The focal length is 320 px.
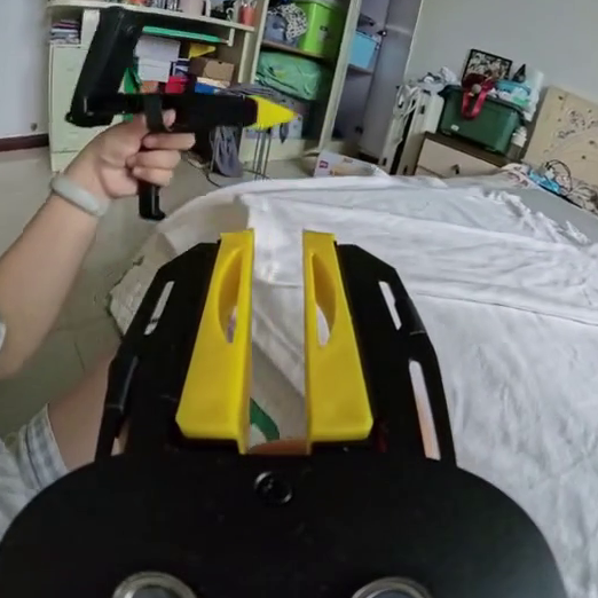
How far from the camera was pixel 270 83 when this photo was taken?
180.7 centimetres

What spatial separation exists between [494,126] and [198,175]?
1.804 m

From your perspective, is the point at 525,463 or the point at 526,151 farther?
the point at 526,151

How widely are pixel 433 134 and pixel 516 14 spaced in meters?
1.163

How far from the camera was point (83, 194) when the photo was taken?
0.795 feet

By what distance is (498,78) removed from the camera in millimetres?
1626

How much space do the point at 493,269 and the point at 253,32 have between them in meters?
1.992

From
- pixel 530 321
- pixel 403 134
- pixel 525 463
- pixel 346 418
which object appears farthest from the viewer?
pixel 403 134

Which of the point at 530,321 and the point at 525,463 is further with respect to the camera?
the point at 530,321

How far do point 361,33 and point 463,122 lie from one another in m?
1.106

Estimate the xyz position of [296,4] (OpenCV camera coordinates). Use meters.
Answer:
(0.009, -1.947, 1.577)

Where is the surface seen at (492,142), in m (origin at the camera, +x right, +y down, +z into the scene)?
(1.201, -0.894, 1.621)

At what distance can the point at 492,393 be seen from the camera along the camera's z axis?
15.9cm

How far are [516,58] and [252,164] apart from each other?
1.964m

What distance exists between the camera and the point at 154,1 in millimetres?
1100

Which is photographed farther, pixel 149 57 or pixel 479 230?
pixel 149 57

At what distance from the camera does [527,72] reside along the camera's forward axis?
4.805ft

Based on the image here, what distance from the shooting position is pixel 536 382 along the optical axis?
6.49 inches

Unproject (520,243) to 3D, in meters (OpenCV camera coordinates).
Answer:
(0.287, -0.060, 0.360)

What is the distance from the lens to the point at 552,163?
1333mm

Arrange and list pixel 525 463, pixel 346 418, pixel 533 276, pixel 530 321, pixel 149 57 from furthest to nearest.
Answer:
1. pixel 149 57
2. pixel 533 276
3. pixel 530 321
4. pixel 525 463
5. pixel 346 418

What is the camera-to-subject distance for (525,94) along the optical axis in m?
1.423

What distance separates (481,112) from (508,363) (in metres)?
2.070
